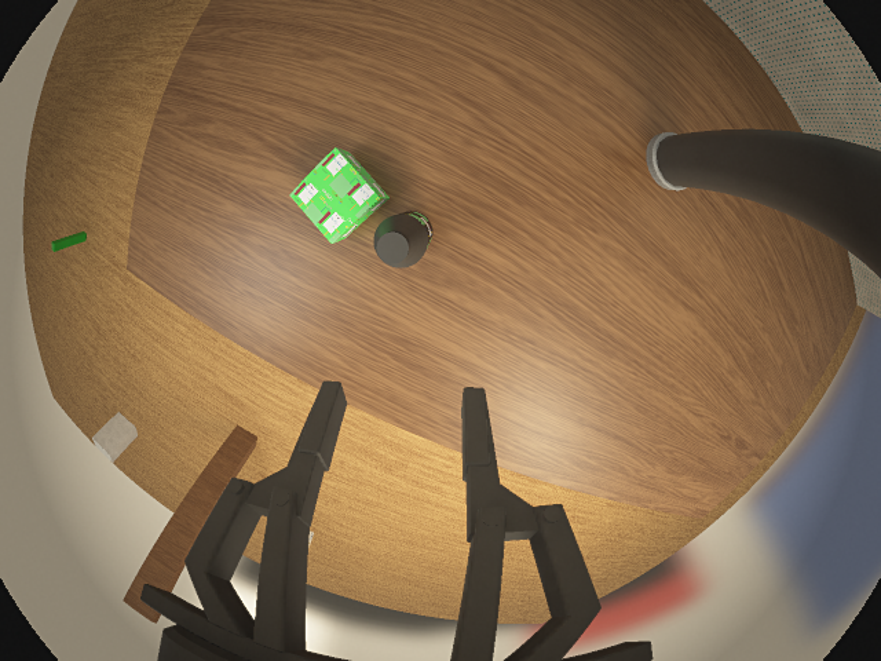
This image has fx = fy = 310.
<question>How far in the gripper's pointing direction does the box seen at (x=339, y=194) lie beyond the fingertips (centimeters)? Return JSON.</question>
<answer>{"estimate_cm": 29.4}</answer>
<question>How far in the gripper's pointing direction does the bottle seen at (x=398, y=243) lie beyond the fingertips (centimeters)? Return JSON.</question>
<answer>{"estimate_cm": 19.9}</answer>
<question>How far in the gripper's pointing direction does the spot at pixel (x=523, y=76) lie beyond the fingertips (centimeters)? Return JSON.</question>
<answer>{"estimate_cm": 38.7}</answer>
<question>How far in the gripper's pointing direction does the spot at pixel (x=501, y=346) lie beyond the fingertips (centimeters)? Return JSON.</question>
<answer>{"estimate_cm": 29.4}</answer>
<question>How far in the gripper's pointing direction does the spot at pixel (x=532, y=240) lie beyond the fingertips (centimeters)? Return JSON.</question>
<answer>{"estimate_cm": 33.2}</answer>
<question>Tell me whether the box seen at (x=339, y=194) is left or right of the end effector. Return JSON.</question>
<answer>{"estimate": "left"}</answer>
